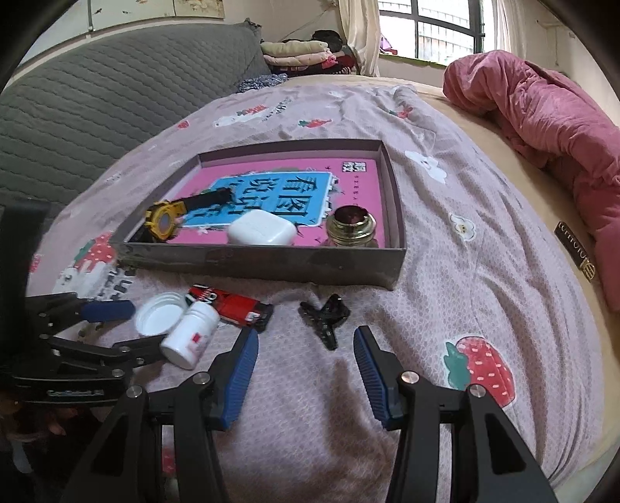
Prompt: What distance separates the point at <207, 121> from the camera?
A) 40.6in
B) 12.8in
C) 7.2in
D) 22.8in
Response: D)

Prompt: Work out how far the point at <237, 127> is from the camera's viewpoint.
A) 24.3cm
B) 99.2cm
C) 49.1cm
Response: C)

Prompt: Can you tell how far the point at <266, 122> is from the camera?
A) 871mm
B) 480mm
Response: B)

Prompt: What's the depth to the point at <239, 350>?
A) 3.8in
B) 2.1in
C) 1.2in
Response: A)

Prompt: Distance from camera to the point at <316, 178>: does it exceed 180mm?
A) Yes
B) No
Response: A)

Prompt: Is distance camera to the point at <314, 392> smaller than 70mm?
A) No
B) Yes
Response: A)

